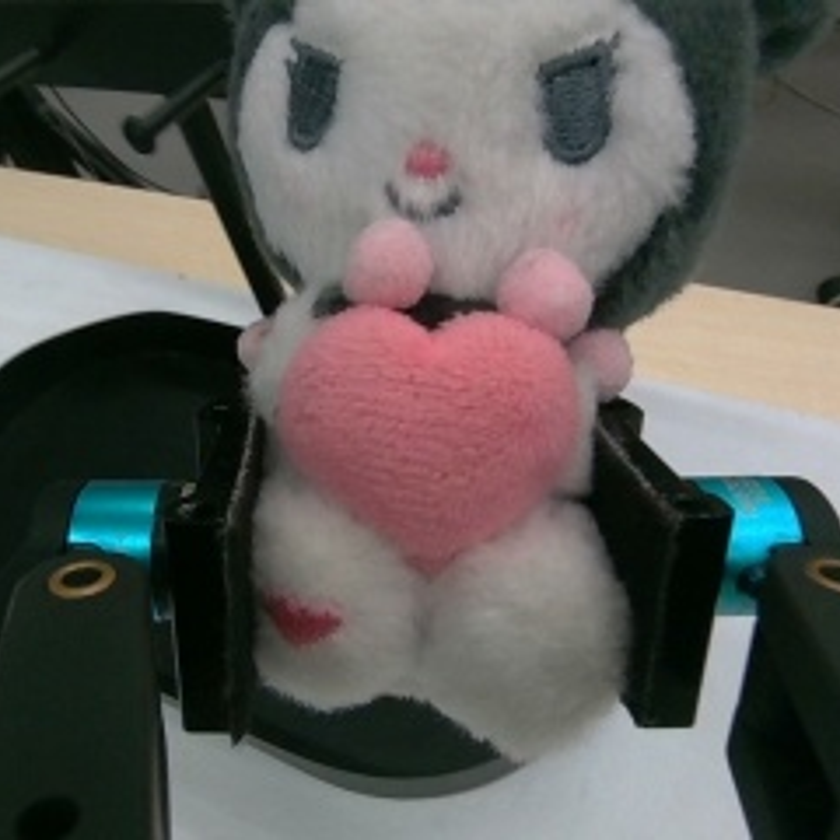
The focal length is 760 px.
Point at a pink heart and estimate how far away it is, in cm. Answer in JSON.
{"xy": [428, 418], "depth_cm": 7.8}
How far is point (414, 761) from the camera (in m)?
0.25
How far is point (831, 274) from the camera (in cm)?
119.7
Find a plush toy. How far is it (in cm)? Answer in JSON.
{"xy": [484, 145], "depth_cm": 8.0}
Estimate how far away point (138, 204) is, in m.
0.52
